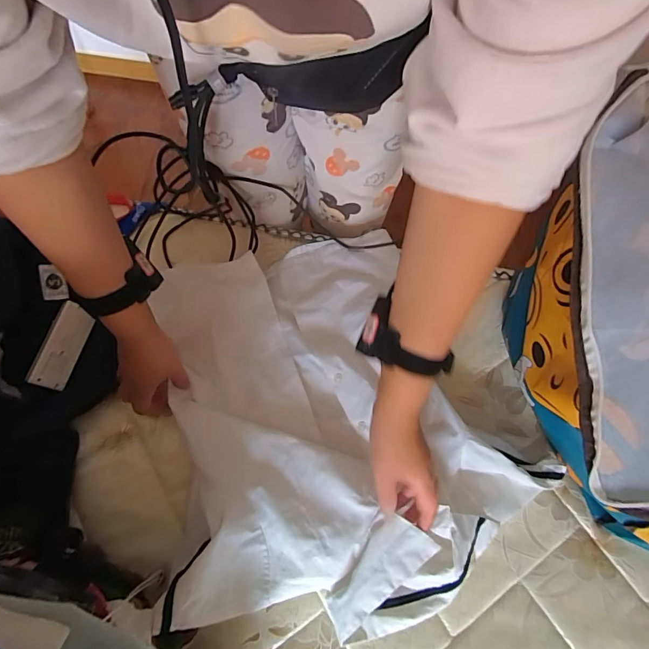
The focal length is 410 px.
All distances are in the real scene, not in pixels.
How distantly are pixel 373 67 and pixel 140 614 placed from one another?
58.9cm

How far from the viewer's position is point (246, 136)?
55.4 centimetres

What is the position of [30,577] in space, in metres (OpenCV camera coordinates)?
(-0.226, 0.195, 0.308)

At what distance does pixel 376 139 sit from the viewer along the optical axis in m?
0.579

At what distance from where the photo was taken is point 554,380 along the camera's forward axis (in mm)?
400

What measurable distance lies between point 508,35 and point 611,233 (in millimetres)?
150

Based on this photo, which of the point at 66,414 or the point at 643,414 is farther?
the point at 66,414

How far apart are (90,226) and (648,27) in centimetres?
40.3

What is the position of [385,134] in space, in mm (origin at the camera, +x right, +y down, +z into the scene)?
(86, -267, 573)

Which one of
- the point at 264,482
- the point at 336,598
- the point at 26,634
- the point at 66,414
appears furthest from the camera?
the point at 66,414

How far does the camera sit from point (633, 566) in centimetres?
46.7

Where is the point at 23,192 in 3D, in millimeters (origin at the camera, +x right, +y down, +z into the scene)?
(-239, -104, 322)

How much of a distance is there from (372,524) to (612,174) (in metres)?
0.390

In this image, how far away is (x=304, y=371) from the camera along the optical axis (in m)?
0.566

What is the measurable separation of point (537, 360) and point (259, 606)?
40.3 centimetres

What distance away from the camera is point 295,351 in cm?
57.8

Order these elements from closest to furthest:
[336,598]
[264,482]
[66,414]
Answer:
[336,598] < [264,482] < [66,414]

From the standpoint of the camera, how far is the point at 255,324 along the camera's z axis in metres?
0.598

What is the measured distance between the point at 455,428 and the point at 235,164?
0.464 meters

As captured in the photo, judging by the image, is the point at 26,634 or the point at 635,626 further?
the point at 635,626

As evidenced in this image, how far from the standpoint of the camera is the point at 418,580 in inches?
17.49

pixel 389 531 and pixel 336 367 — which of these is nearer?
pixel 389 531

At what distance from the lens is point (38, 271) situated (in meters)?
0.551
